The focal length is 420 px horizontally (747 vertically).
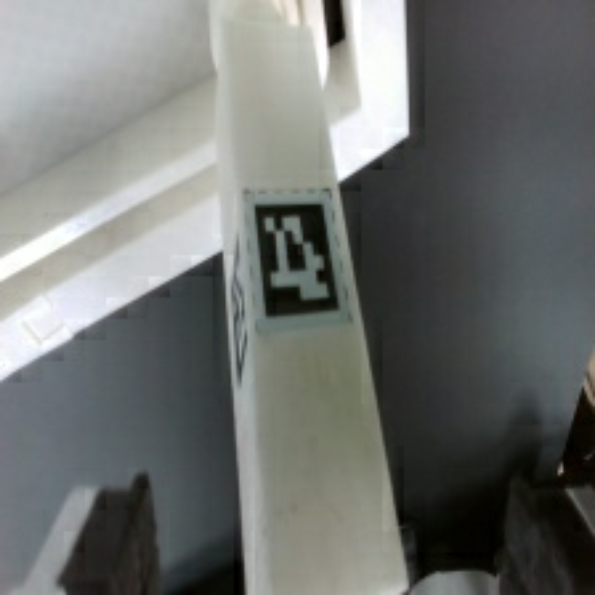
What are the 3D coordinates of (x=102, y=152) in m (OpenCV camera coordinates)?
(-0.090, -0.036, 0.190)

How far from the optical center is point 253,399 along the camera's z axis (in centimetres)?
9.8

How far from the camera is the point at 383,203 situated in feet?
0.828

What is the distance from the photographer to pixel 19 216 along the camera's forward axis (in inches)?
7.39

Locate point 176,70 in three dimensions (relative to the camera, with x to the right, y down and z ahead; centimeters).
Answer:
(-5.5, -5.5, 18.6)

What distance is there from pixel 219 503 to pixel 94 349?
16.2 cm

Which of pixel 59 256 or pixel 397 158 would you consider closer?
pixel 59 256

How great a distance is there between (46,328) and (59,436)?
115 mm

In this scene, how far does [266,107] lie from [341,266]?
37 millimetres

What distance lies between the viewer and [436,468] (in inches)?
17.55

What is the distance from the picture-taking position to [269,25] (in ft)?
0.452

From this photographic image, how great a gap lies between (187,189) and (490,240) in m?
0.206

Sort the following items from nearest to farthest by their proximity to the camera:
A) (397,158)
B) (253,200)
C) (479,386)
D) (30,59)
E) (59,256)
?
(253,200) → (30,59) → (59,256) → (397,158) → (479,386)

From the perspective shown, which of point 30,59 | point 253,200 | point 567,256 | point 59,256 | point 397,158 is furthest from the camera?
point 567,256

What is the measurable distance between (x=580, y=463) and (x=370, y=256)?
1.410ft

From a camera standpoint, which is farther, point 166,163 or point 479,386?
point 479,386

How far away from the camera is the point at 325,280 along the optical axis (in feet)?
0.368

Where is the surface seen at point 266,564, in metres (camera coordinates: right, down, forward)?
(-0.007, 0.032, 0.088)

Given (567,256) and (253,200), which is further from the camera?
(567,256)

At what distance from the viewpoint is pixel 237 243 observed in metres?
0.112

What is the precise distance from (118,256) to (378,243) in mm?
153

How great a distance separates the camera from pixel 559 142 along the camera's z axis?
0.846ft

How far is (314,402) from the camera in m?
0.101
